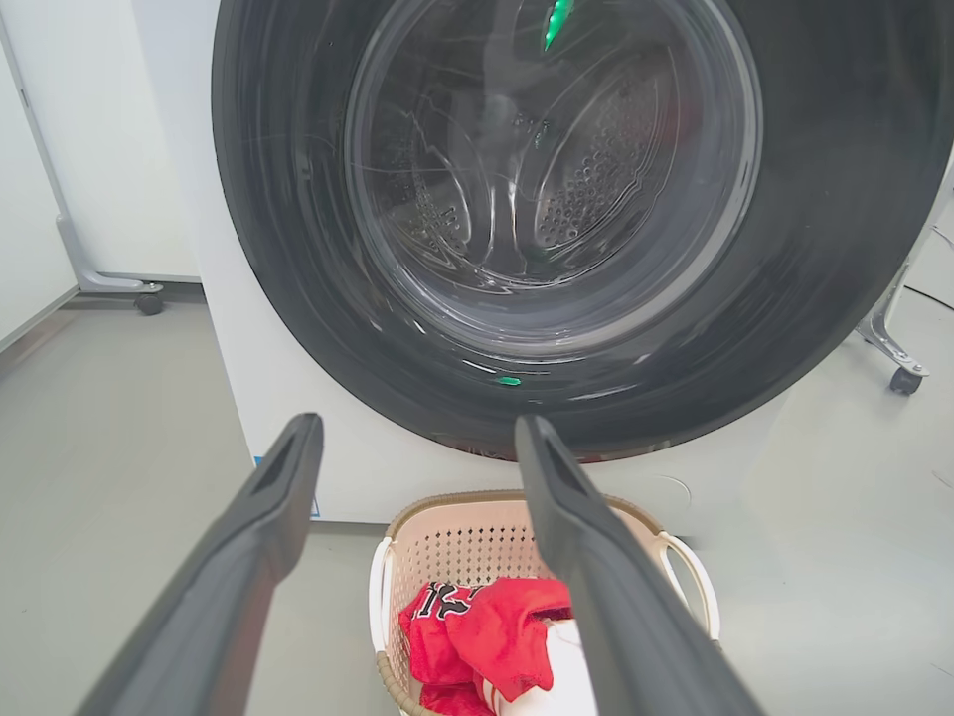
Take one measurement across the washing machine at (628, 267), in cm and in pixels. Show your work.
Real span ≈ 52.7 cm
Edges: (200, 267), (897, 267)
Span in pixels = 897 - 200 = 697 px
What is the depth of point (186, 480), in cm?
69.3
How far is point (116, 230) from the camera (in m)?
0.973
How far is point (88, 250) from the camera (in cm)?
100.6
